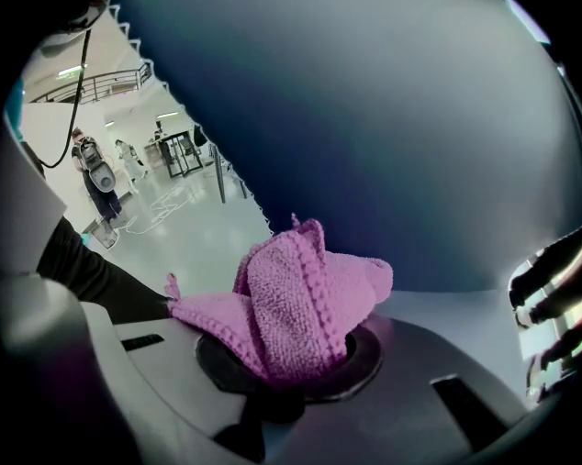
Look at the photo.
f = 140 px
the camera and the point at (210, 199) less than 300 cm apart?
A: Yes B: No
A
In this picture, how far from the camera is the point at (173, 237)?
A: 85.2 cm B: 40.1 cm C: 18.8 cm
A
distance camera the point at (186, 227)
A: 151.3 cm B: 91.4 cm C: 250.3 cm
B
